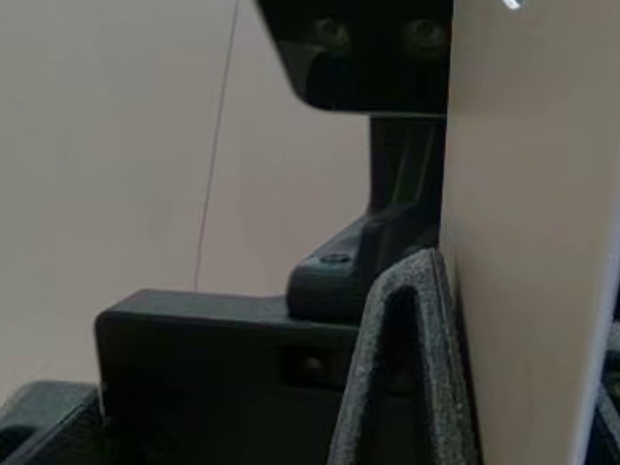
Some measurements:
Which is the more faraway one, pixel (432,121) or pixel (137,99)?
pixel (137,99)
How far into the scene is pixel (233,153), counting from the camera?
approx. 115.6 centimetres
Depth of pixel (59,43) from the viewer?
approx. 103.5 centimetres
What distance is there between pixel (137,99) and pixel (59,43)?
approx. 9.5 centimetres
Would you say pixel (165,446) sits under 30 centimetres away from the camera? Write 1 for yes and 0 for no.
1
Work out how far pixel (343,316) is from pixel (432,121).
approx. 4.4 centimetres
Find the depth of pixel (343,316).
approx. 18.4 centimetres
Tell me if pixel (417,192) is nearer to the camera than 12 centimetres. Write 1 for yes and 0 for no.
0
